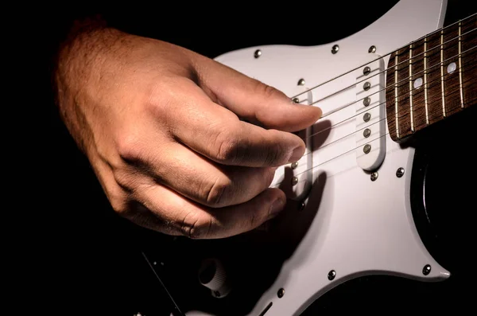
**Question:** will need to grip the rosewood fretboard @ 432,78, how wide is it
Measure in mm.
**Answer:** I'd say 60 millimeters.

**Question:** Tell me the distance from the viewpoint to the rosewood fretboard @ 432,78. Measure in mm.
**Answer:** About 423 millimeters from the camera.

